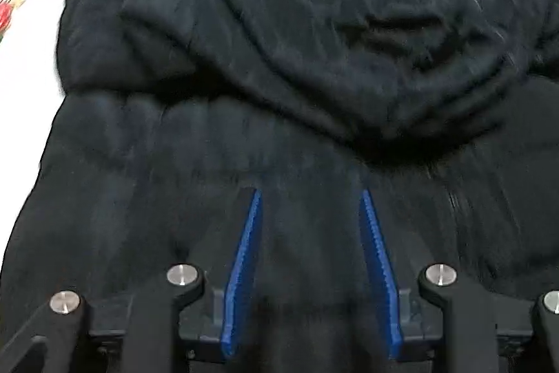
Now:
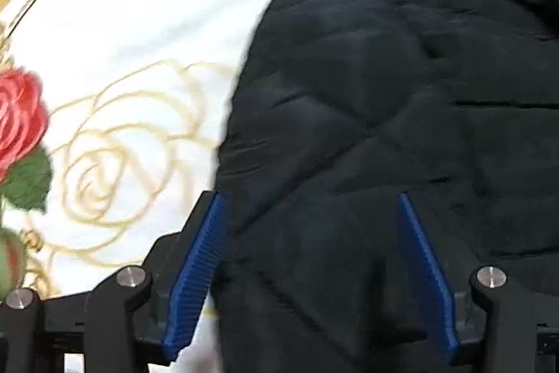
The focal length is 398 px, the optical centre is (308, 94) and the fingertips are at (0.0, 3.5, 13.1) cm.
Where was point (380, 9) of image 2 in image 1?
[125, 201]
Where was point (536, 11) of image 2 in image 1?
[353, 147]
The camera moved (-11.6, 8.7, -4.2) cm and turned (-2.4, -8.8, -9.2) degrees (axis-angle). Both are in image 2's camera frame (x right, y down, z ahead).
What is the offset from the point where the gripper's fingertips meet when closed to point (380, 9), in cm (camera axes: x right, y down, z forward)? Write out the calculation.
In image 1: (125, 201)
Lens distortion: too large to triangulate
Estimated depth ~ 23.3 cm
Right of the camera ~ 4.4 cm
Down from the camera ~ -5.1 cm
Offset = (right, down, depth) - fingertips = (4.4, -5.1, 23.3) - (0.0, 3.5, 13.1) = (4.4, -8.6, 10.2) cm
Would closing now pinch that exact spot? no
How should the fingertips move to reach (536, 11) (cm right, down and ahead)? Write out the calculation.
In image 1: (353, 147)
Lens distortion: too large to triangulate
Estimated depth ~ 25.5 cm
Right of the camera ~ 16.9 cm
Down from the camera ~ -6.1 cm
Offset = (right, down, depth) - fingertips = (16.9, -6.1, 25.5) - (0.0, 3.5, 13.1) = (16.9, -9.6, 12.4) cm
Would closing now pinch that exact spot? no
